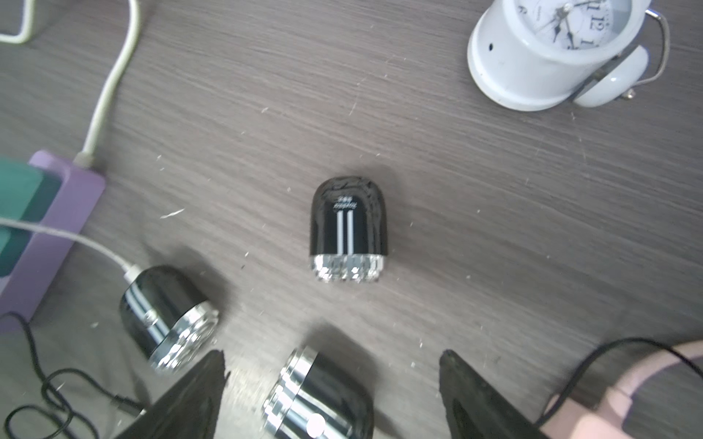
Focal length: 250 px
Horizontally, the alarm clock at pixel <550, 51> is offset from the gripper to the right.
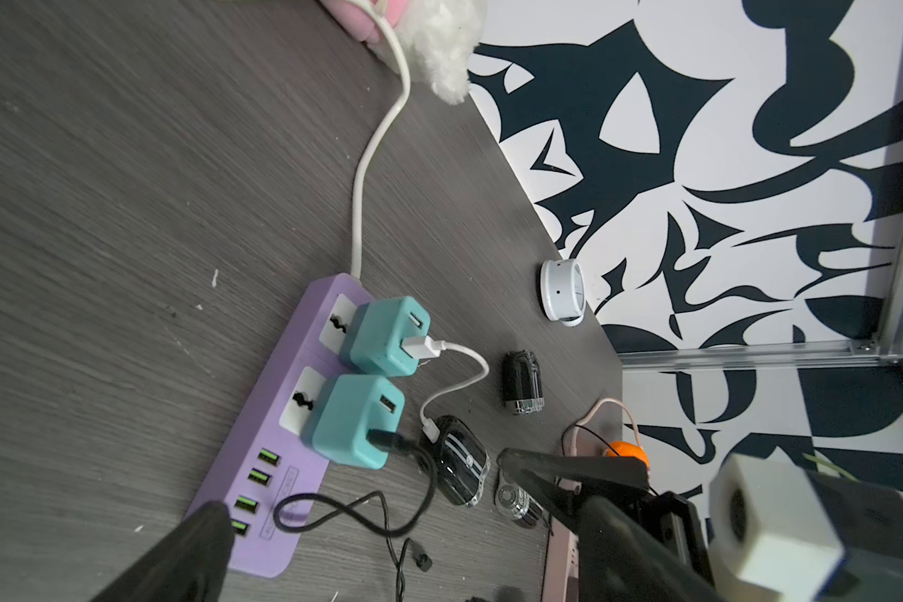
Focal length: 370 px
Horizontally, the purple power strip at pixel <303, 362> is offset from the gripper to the left.
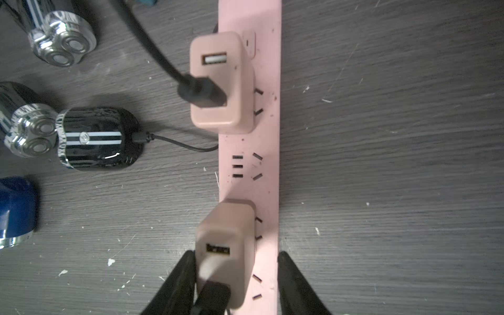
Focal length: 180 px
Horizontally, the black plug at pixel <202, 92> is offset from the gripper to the left.
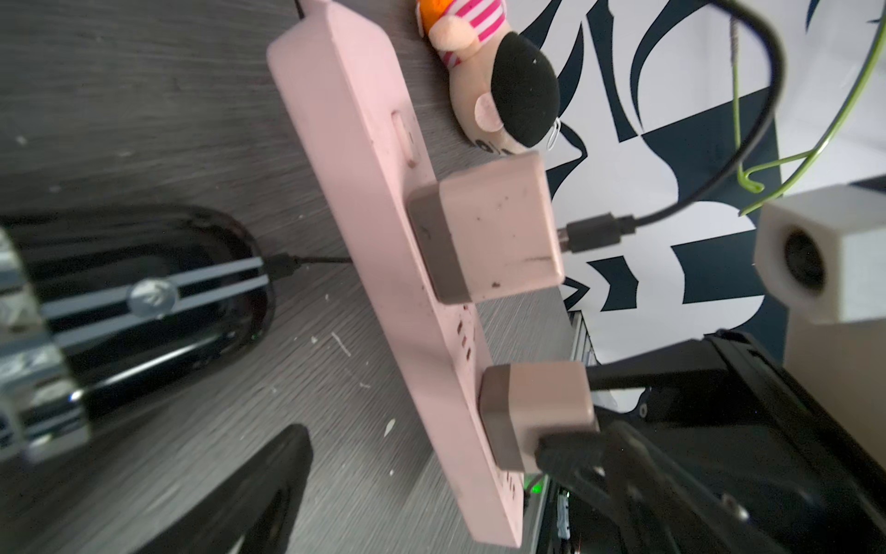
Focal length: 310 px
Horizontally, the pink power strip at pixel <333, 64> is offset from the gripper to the left.
